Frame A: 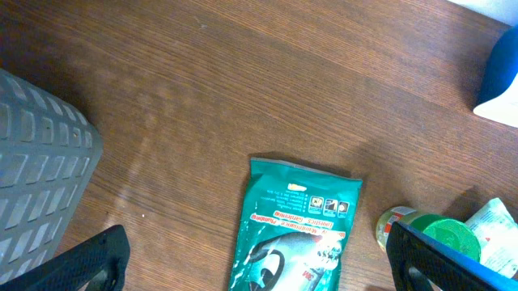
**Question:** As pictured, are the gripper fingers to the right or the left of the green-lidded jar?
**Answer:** left

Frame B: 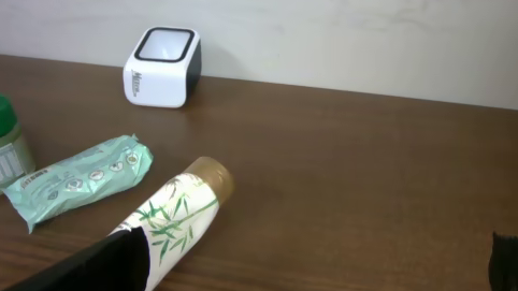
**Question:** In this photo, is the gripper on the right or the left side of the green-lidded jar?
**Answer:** right

